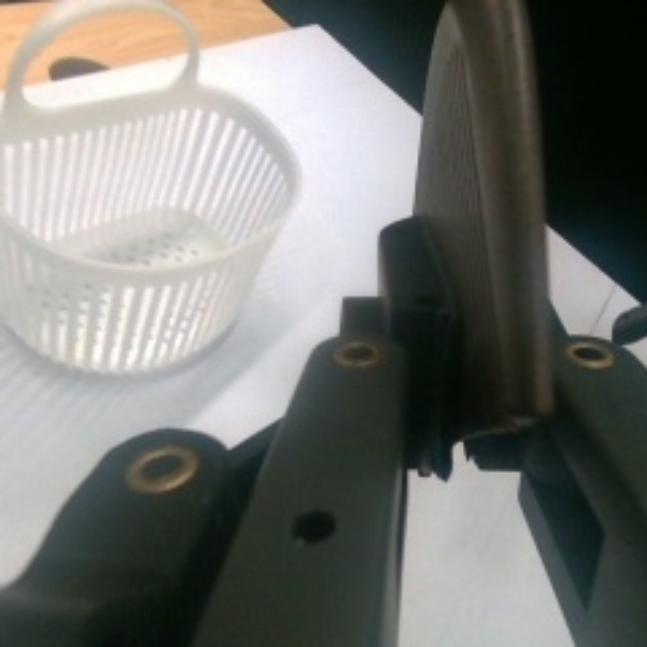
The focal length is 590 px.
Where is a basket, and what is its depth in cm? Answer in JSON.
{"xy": [138, 187], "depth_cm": 31.0}
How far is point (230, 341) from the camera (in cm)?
32.4
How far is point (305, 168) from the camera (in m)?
0.443
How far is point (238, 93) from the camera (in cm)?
45.9
